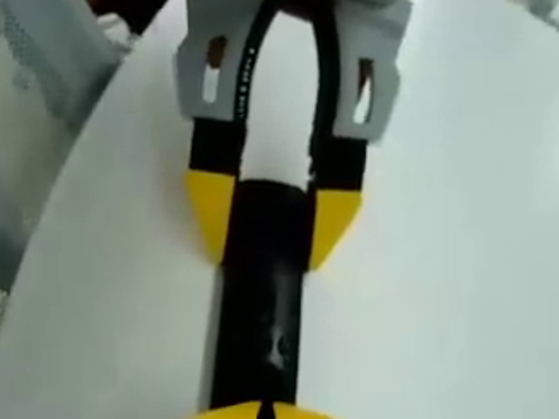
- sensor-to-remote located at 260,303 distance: 0.157 m
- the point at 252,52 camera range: 0.140 m
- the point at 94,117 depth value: 0.206 m
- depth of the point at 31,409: 0.122 m
